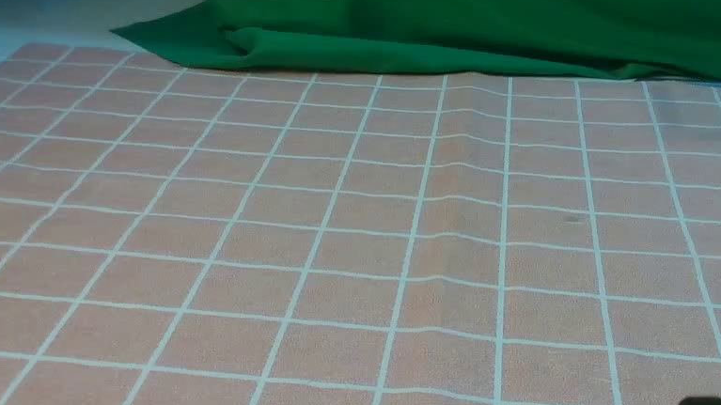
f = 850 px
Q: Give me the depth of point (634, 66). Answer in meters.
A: About 0.586m from the camera.
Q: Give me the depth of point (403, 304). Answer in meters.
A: About 0.368m from the camera.
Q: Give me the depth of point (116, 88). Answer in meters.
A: About 0.569m from the camera.
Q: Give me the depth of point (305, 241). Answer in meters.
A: About 0.413m from the camera.
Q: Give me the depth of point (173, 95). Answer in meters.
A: About 0.561m from the camera.
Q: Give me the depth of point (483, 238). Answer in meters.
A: About 0.414m from the camera.
